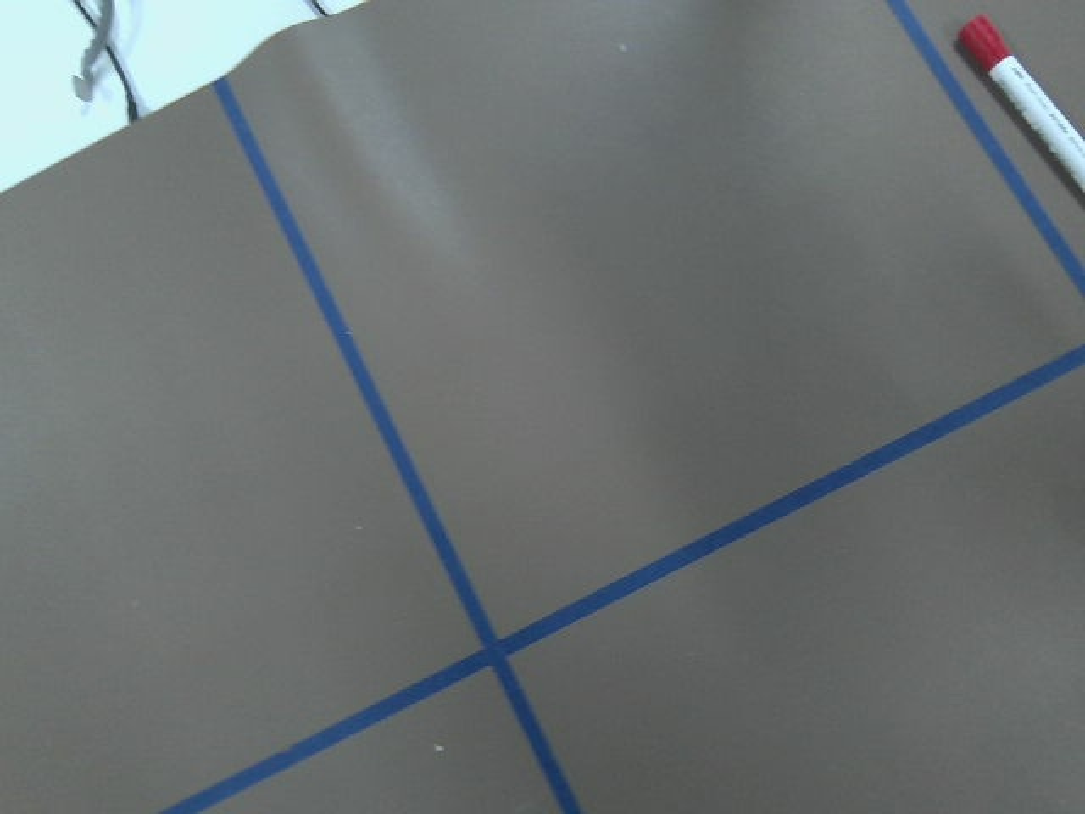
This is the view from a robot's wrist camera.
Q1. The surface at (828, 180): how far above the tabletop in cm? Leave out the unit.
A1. 0

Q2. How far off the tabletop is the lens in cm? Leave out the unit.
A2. 46

